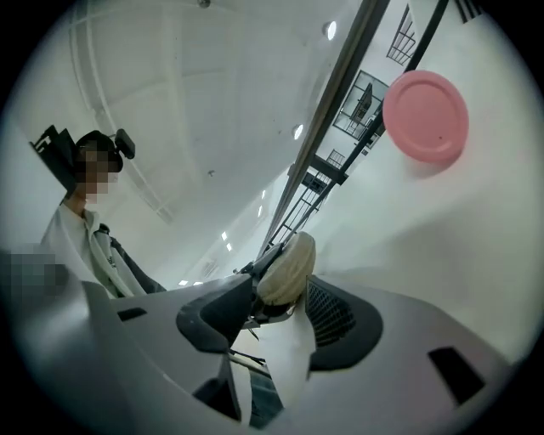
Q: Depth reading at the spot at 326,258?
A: 25.4 cm.
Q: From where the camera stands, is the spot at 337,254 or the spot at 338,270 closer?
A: The spot at 338,270.
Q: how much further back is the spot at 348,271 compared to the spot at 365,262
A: 2.5 cm.
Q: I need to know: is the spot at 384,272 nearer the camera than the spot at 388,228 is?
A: Yep.
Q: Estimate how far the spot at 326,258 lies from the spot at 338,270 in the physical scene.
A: 7.0 cm.
